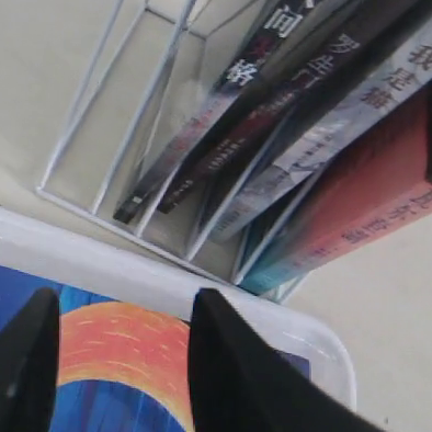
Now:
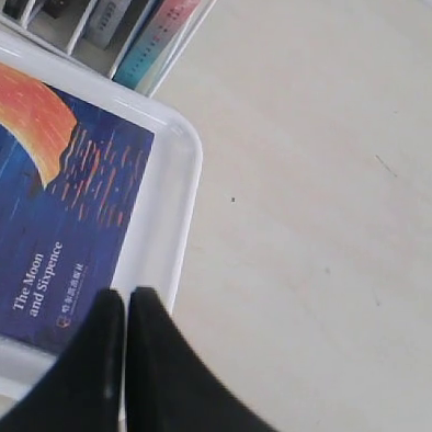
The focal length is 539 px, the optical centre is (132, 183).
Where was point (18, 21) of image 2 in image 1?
[131, 228]
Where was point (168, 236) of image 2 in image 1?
out of view
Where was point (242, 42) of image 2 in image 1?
hidden
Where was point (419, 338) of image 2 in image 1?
out of view
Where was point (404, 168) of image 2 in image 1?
out of view
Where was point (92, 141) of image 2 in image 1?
hidden
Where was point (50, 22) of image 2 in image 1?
[160, 219]
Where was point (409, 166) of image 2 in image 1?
out of view
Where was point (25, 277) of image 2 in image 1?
out of view
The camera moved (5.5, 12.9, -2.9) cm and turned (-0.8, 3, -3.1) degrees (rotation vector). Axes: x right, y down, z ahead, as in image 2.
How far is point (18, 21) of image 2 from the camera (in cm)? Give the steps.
In image 1: (131, 228)
Lens distortion: small
With the camera's turn undone = (131, 228) rotated by (0.8, -3, 3.1) degrees = (101, 220)
Parallax in y = 220 - 21 = 199 px
Pixels from centre = 220 - 183 = 37 px
Depth = (focal length * move down - pixels from centre * move ahead) / parallax = (539 * 12.9 - 37 * (-2.9)) / 199 = (6953.1 - (-107.3)) / 199 = 7060.4 / 199 = 35.5 cm
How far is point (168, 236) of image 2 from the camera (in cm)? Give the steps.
In image 1: out of view, so can't triangulate
Depth ~ 32.1 cm
